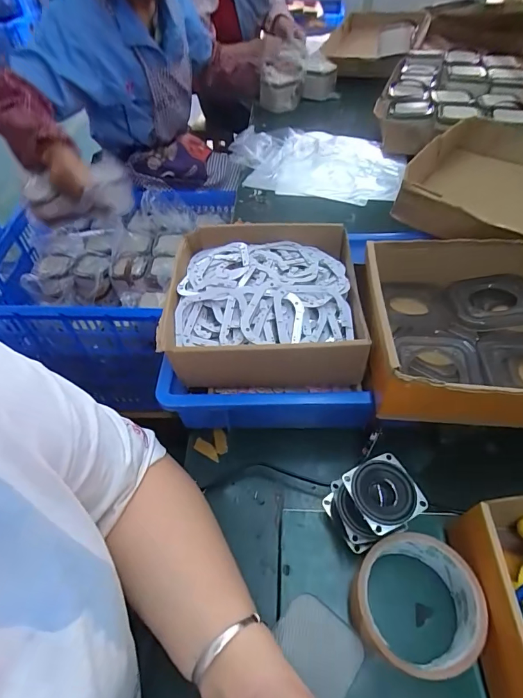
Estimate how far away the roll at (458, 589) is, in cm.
29.3
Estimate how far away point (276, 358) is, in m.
0.421
